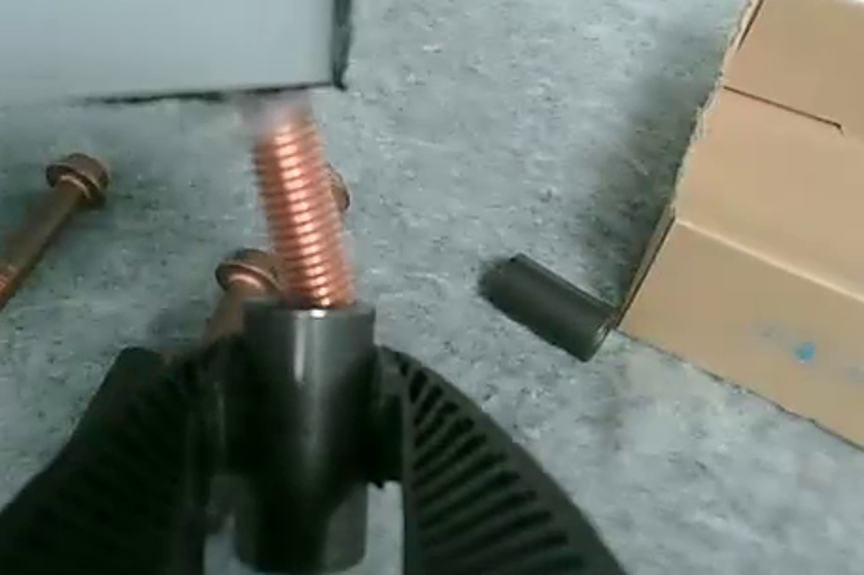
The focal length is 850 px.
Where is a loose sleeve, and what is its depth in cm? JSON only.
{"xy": [551, 303], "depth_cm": 24.8}
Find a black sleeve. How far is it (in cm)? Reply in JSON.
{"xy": [299, 435], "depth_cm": 11.8}
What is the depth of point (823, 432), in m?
0.240
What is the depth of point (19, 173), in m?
0.281
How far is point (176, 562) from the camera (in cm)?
8.7
